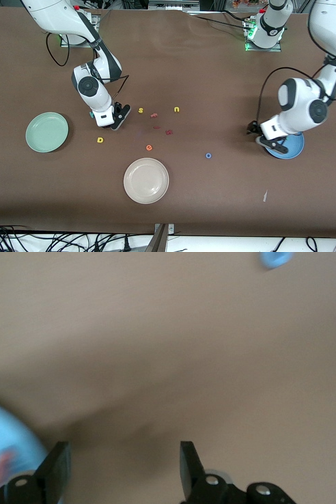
Does the blurred salmon-red letter near (x=2, y=469) lie on the left-hand or right-hand side of the gripper?
left
Along the approach direction, how far is the blurred salmon-red letter near (x=2, y=469) past the fingertips, in cm?
3.3
In the wrist camera's image, what's the vertical gap between the blurred salmon-red letter near (x=2, y=469) and the gripper's pointing direction, in cm? Positive means up.
-2.9
